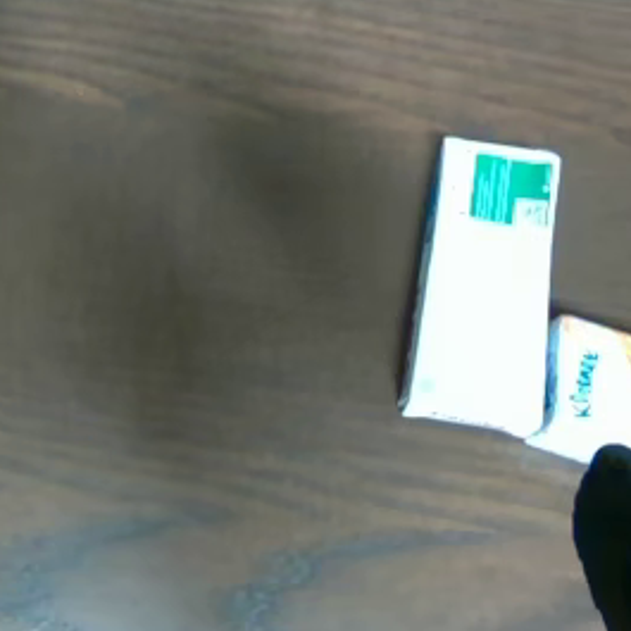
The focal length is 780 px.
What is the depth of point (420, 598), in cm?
29.5
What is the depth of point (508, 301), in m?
0.31
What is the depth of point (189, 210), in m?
0.35
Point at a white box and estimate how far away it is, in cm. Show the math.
Pixel: (484, 270)
Edge pixels: (419, 277), (548, 296)
Size in the image = √((548 - 419)² + (296 - 277)²) = 130 px
Real size ≈ 5.2 cm
Depth = focal length × real size / size in the image = 780 × 5.2 / 130 = 31.2 cm
